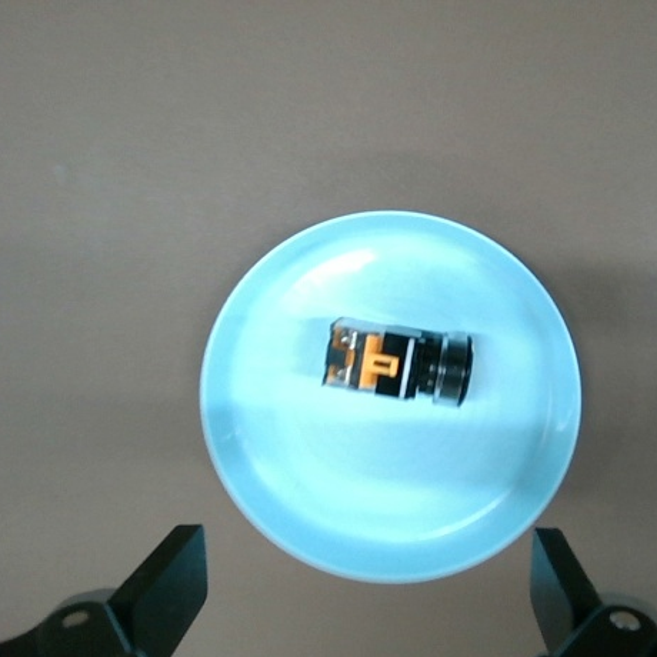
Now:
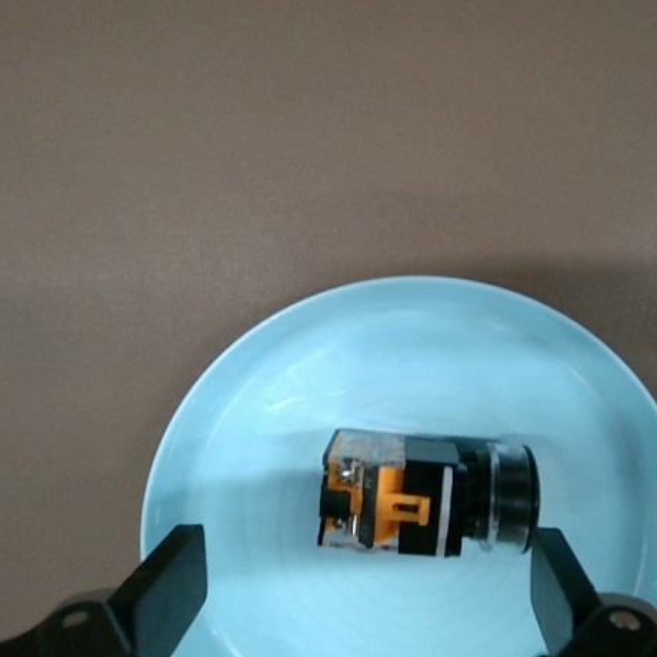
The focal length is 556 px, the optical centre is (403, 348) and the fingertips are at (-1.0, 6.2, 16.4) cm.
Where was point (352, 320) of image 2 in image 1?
[357, 240]
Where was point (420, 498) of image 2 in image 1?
[392, 357]
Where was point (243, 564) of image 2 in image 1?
[269, 403]
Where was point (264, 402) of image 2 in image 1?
[292, 294]
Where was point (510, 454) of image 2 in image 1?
[456, 339]
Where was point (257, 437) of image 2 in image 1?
[286, 319]
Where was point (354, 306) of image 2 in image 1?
[360, 230]
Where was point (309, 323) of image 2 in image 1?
[327, 240]
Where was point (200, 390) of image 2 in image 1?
[249, 280]
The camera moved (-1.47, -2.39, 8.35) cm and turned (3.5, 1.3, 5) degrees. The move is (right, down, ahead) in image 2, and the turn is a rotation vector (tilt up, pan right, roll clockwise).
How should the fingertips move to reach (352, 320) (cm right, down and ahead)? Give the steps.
In image 1: (357, 240)
Lens distortion: small
Without the rotation = (357, 240) rotated by (-3.5, -1.3, -5) degrees = (337, 280)
Disparity in y = 280 - 320 = -40 px
Pixels from centre = 280 - 348 = -68 px
Depth = (focal length × move down - pixels from centre × move ahead) / disparity = (556 × (-2.39) - (-68) × 8.35) / (-40) = (-1328.84 - (-567.8)) / (-40) = -761.04 / (-40) = 19.0 cm
Right of the camera = (x - centre x) × depth / focal length = (352 - 403) × 19.0 / 556 = -1.7 cm
Down from the camera = (y - centre y) × depth / focal length = (320 - 348) × 19.0 / 556 = -1.0 cm
From the fingertips = (right, down, depth) - fingertips = (-1.7, -1.0, 19.0) - (-1.0, 6.2, 16.4) = (-0.7, -7.2, 2.6) cm
Would the fingertips close on that exact spot? no
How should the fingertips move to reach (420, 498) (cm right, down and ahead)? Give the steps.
In image 1: (392, 357)
Lens distortion: small
Without the rotation = (392, 357) rotated by (-3.5, -1.3, -5) degrees = (382, 393)
Disparity in y = 393 - 498 = -105 px
Pixels from centre = 393 - 348 = 45 px
Depth = (focal length × move down - pixels from centre × move ahead) / disparity = (556 × (-2.39) - 45 × 8.35) / (-105) = (-1328.84 - 375.75) / (-105) = -1704.59 / (-105) = 16.2 cm
Right of the camera = (x - centre x) × depth / focal length = (420 - 403) × 16.2 / 556 = 0.5 cm
Down from the camera = (y - centre y) × depth / focal length = (498 - 348) × 16.2 / 556 = 4.4 cm
From the fingertips = (right, down, depth) - fingertips = (0.5, 4.4, 16.2) - (-1.0, 6.2, 16.4) = (1.5, -1.8, -0.2) cm
Would the fingertips close on that exact spot? no
